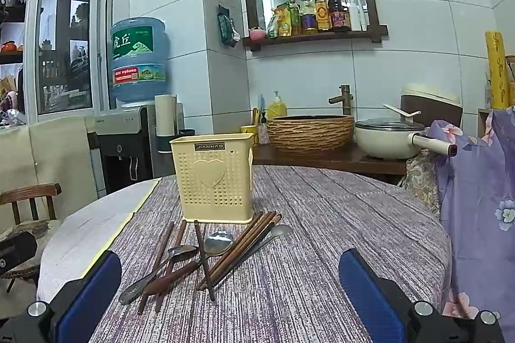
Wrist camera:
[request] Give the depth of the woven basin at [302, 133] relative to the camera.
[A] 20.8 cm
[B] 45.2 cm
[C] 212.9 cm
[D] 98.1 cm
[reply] [D]
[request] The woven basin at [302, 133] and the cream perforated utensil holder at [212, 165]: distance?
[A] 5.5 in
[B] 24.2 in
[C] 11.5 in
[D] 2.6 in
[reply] [B]
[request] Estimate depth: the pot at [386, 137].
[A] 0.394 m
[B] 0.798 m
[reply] [B]
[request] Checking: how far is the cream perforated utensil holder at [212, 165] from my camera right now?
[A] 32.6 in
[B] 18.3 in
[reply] [B]
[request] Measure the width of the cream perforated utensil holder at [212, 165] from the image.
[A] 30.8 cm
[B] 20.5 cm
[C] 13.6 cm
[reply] [C]
